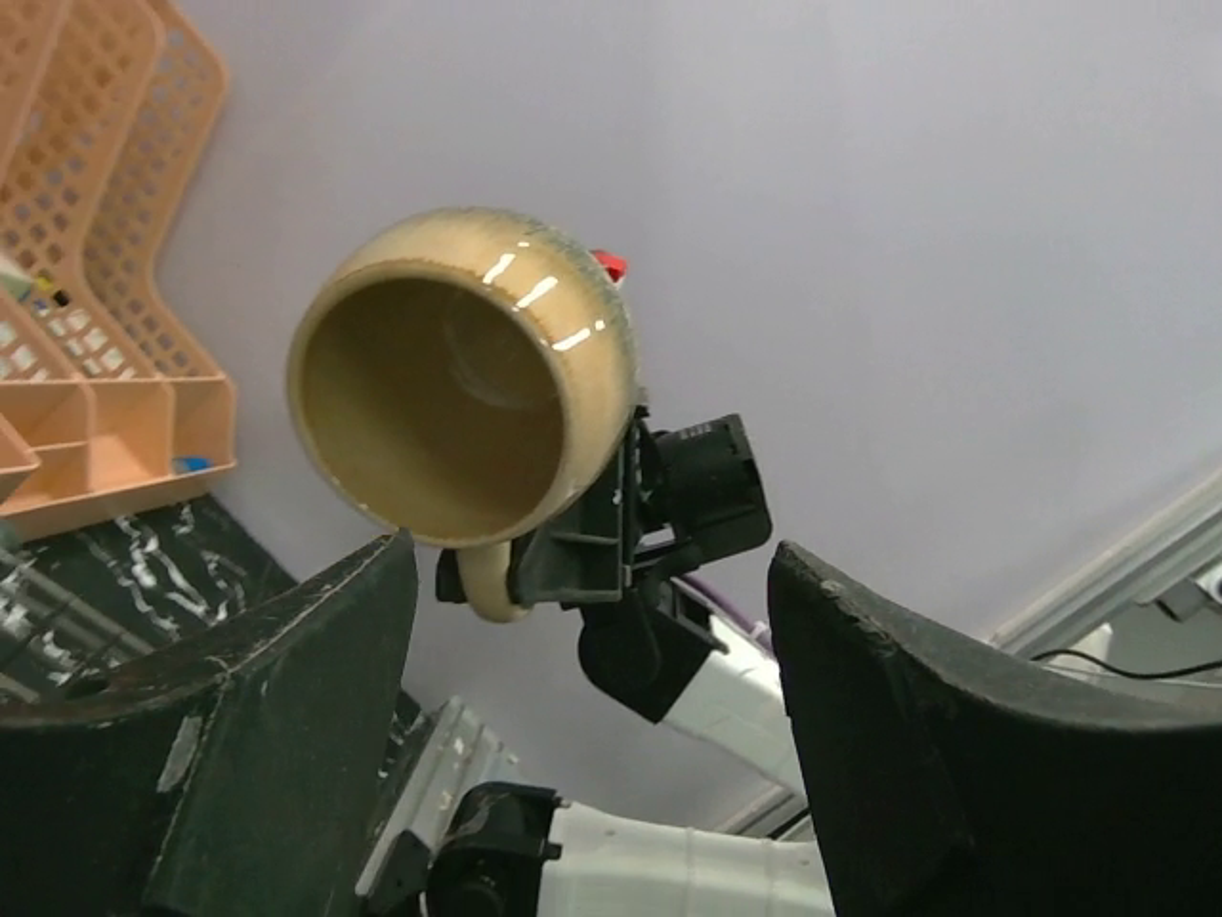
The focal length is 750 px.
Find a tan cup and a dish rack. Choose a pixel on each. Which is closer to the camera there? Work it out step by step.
Tan cup: pixel (464, 354), depth ≈ 26.2 cm
Dish rack: pixel (117, 405), depth ≈ 54.4 cm
Comparison: 26.2 < 54.4
Closer: tan cup
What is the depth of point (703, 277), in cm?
65.6
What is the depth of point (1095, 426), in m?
0.675
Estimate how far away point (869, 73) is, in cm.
61.2
